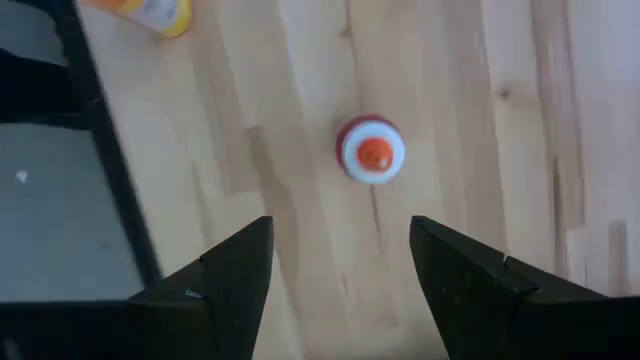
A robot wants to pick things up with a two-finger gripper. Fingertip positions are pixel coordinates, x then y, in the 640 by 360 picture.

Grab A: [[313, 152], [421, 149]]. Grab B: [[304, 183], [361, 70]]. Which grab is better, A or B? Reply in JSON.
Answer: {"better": "A", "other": "slips"}

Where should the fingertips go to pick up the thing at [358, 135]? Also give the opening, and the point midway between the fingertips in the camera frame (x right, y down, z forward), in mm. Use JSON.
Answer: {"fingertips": [[331, 182], [404, 112]], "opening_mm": 52, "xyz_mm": [25, -16, 169]}

